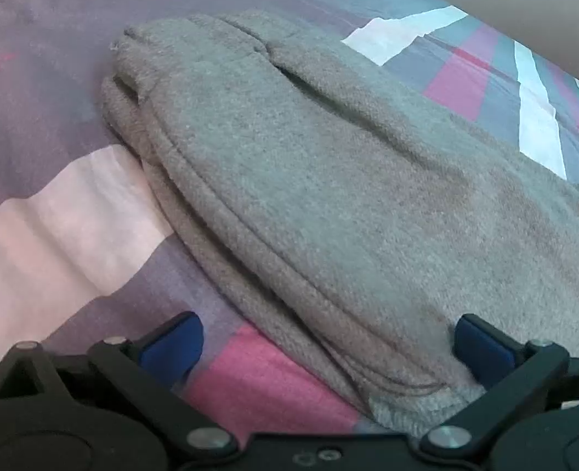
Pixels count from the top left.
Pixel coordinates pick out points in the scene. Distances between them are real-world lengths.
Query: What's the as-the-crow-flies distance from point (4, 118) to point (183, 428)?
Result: About 177 mm.
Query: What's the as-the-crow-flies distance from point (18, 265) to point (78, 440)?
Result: About 89 mm.
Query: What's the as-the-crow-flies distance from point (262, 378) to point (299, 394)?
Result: About 13 mm.
